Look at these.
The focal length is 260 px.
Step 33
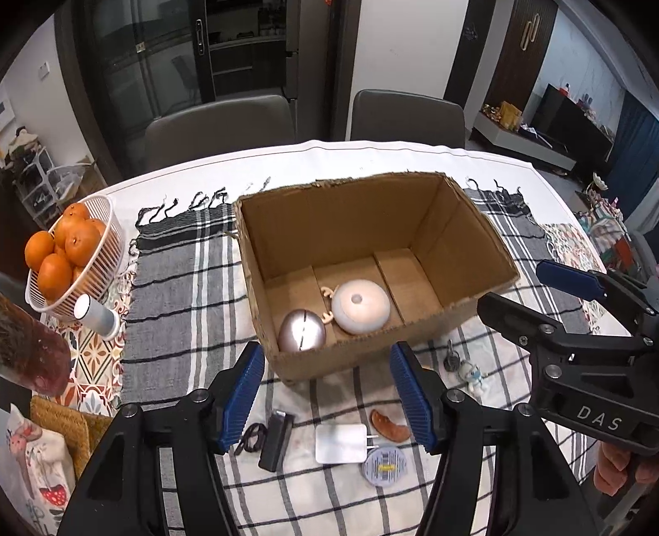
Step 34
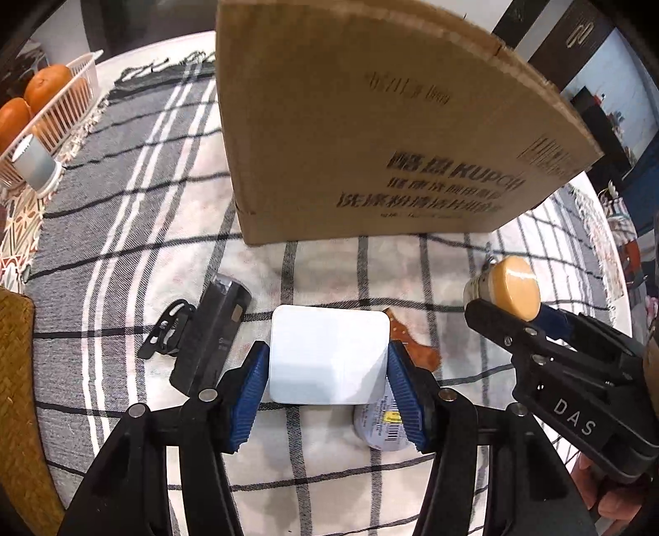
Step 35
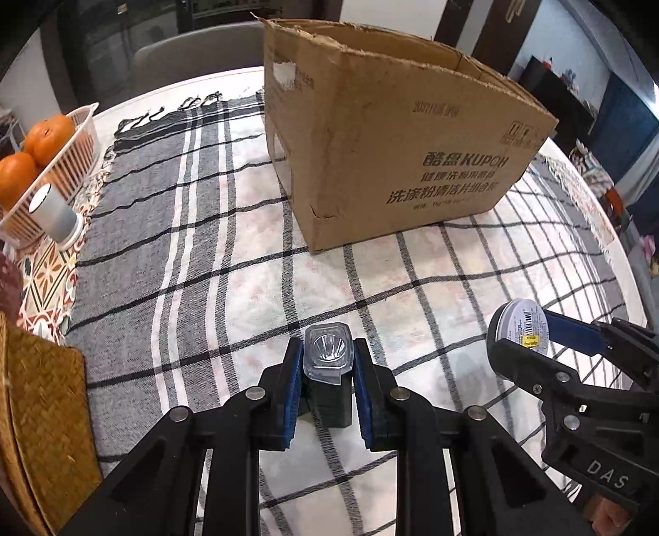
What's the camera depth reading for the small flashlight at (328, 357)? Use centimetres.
10.2 cm
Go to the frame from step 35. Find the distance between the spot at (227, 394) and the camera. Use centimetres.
14.6 cm
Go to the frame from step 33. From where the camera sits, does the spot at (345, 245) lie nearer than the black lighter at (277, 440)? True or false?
false
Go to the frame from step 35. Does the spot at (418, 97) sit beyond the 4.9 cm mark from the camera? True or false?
true
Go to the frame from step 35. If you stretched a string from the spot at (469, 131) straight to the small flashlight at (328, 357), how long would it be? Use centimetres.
15.4 cm
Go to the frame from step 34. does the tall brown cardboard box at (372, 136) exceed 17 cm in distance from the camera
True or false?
false
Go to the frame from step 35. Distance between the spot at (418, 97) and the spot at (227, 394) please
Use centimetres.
20.4 cm
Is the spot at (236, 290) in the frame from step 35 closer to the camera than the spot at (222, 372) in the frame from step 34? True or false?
false
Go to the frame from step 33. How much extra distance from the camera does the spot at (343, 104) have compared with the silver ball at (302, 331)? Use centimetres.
94.1 cm
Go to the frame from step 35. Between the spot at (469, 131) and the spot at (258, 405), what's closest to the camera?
the spot at (258, 405)
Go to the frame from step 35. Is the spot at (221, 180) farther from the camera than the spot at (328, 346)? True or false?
true
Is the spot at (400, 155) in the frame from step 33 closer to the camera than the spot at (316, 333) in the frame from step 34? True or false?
false
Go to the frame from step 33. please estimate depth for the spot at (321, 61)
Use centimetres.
112.2 cm
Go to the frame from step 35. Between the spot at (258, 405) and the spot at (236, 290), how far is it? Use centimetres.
12.3 cm
